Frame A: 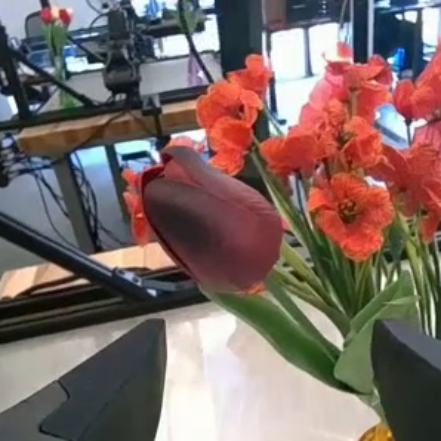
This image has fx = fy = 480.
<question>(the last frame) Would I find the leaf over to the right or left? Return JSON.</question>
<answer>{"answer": "right"}</answer>
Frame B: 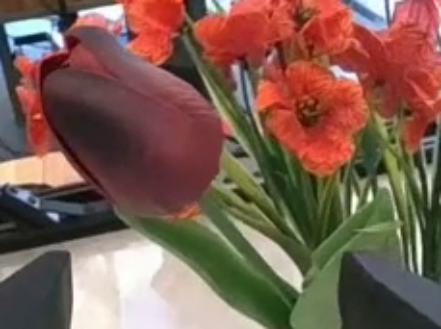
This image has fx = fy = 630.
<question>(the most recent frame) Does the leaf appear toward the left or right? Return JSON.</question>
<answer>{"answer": "right"}</answer>
